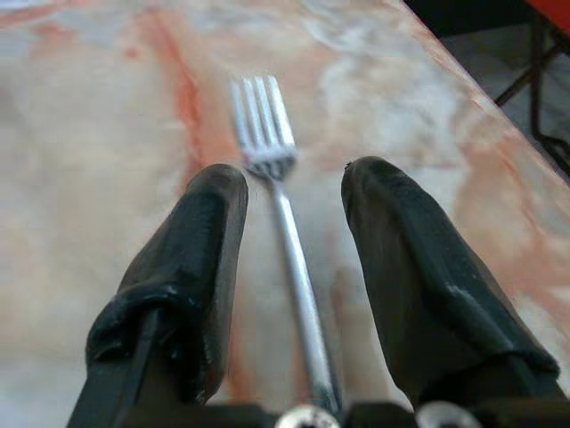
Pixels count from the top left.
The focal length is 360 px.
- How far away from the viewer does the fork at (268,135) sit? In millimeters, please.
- Depth: 161 millimeters.
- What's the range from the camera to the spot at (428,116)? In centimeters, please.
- Close to 17.1 centimeters.
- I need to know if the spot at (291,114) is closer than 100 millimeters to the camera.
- No.
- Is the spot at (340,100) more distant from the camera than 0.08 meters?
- Yes.
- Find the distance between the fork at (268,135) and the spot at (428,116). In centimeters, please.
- 7.9 centimeters or so.
